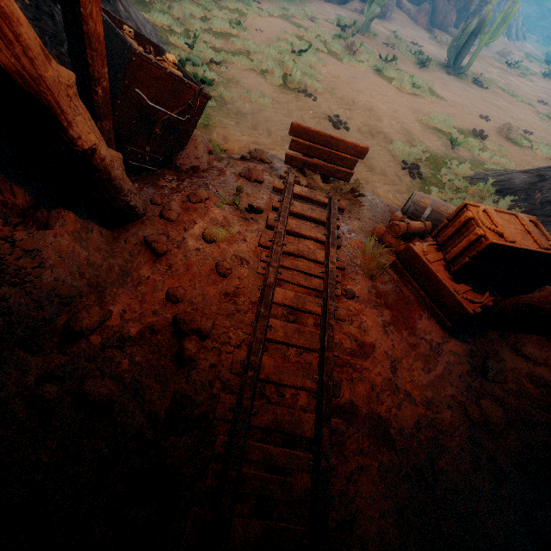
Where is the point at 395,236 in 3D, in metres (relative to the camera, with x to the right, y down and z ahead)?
(1.74, -0.57, 3.99)

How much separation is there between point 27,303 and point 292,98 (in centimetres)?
782

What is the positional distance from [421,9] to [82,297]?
30.4 meters

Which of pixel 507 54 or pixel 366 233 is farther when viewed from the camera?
pixel 507 54

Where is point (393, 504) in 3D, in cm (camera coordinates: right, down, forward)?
(98, 190, 229)

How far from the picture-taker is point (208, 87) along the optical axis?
257 inches

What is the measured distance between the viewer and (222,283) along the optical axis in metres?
3.01

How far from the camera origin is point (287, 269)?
3.41m

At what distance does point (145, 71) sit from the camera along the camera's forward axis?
291cm

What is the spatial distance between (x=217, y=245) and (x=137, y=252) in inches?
33.9

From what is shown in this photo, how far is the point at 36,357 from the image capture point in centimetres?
209

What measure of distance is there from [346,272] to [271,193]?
1764 millimetres

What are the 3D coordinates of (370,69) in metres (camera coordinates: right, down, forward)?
(3.89, -8.44, 11.27)

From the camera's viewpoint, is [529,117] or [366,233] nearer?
[366,233]

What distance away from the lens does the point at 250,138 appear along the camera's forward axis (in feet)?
18.7

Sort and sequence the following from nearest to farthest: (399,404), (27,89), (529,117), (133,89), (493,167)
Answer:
(27,89), (399,404), (133,89), (493,167), (529,117)

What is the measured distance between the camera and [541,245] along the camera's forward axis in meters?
3.02

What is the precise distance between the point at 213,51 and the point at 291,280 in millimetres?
8317

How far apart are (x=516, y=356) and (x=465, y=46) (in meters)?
18.6

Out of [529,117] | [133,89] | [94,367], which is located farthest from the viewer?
[529,117]

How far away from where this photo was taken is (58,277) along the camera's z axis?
2.24m

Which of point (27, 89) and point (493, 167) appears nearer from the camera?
point (27, 89)

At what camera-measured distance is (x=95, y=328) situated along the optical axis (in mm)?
2285
